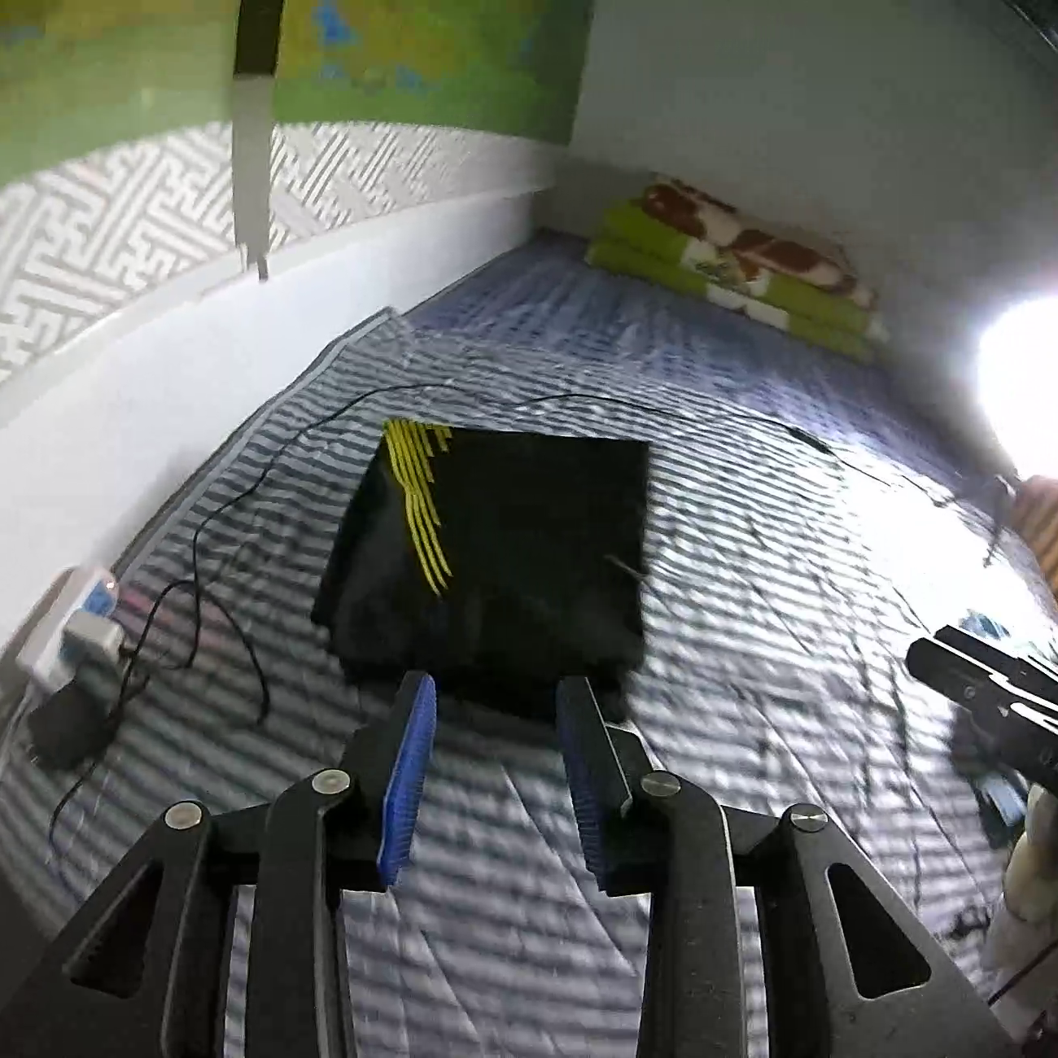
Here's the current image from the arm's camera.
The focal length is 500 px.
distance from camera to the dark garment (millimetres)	349
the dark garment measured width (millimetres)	213
